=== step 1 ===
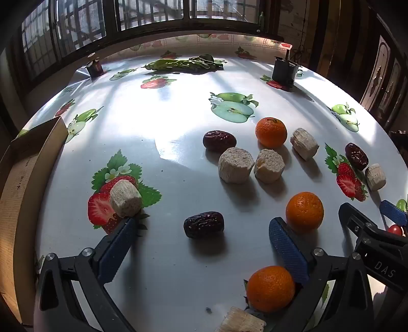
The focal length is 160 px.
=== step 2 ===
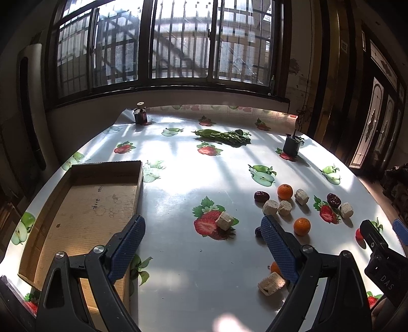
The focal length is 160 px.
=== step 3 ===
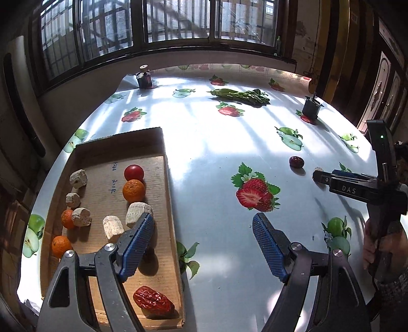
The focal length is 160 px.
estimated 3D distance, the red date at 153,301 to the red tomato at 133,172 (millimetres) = 173
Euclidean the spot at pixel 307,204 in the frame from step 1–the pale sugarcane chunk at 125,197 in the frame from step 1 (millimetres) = 130
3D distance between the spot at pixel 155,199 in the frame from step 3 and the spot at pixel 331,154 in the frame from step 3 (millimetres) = 402
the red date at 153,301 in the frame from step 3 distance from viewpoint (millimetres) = 109
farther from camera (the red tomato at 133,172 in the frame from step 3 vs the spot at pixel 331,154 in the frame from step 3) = spot at pixel 331,154 in the frame from step 3
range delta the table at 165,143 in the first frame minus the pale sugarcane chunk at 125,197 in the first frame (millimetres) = 63
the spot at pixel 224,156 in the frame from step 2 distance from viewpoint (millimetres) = 429
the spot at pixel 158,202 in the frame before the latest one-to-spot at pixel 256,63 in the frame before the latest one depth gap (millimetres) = 868
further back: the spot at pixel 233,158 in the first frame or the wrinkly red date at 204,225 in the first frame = spot at pixel 233,158 in the first frame
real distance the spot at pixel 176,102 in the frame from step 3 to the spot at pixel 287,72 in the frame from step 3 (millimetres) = 523
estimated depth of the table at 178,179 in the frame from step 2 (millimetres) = 337
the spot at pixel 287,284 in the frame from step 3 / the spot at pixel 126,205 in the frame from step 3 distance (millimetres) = 215
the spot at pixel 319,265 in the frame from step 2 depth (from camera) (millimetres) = 51
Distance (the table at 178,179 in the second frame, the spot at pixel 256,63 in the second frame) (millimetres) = 1418
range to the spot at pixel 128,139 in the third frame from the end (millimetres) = 167
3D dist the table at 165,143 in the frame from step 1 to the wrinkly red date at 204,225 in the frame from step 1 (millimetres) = 100
